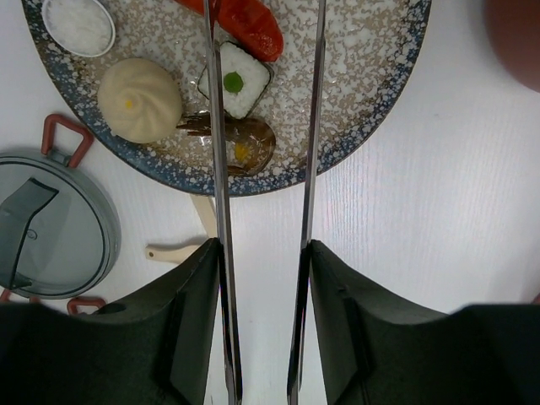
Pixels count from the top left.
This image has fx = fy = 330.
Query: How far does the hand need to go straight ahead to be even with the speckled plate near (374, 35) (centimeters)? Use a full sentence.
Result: Only counting the approach direction, the speckled plate near (374, 35) is forward of the fingertip plane by 16.1 cm.
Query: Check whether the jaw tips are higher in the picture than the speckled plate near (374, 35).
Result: No.
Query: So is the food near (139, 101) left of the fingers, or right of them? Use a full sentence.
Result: To bring the tool in line with the food near (139, 101), nudge it left.
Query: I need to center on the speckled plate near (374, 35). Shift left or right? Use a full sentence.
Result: To grasp the speckled plate near (374, 35), the jaws have to slide right.
